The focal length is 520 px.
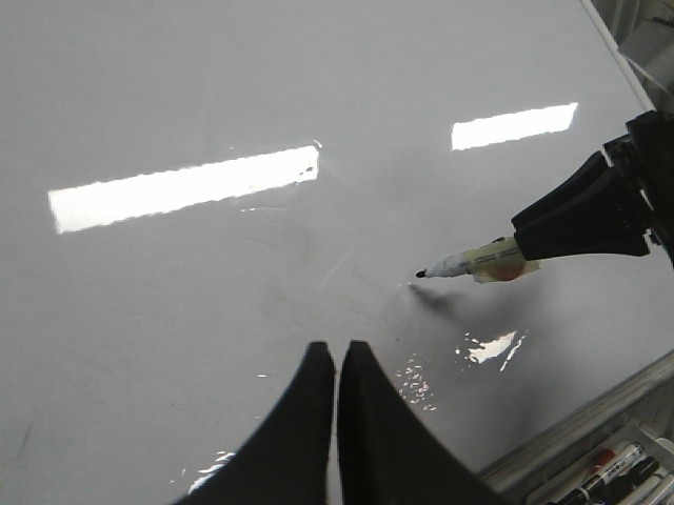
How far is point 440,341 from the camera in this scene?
37.9 cm

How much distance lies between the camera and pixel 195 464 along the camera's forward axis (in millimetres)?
281

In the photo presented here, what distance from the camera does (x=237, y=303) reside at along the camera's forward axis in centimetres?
32.3

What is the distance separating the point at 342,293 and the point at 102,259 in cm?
15.3

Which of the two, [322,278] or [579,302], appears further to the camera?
[579,302]

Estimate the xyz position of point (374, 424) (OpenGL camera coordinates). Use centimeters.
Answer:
(0.6, -2.9, -7.9)

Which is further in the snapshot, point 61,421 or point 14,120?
point 14,120

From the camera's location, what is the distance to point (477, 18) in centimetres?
53.9

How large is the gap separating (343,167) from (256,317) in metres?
0.137

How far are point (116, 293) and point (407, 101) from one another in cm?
28.4

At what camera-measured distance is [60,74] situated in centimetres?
32.5

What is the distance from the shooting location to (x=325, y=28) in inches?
17.38

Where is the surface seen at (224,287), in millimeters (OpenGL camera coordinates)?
(-70, -35, -323)

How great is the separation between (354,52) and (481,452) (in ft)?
1.079

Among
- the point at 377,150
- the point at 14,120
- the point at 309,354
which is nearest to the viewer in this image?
the point at 309,354

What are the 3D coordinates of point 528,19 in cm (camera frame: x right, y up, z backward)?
(21.0, 23.5, -57.9)

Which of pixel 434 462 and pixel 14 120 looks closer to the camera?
pixel 434 462

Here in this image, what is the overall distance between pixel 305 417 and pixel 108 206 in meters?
0.266

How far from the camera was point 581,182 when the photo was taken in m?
0.337

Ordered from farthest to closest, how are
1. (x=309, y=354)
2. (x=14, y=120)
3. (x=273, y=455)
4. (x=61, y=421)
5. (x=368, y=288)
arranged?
1. (x=368, y=288)
2. (x=14, y=120)
3. (x=61, y=421)
4. (x=309, y=354)
5. (x=273, y=455)

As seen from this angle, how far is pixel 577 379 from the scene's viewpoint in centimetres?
42.5

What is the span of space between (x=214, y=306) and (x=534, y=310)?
0.264 metres

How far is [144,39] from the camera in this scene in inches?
14.20
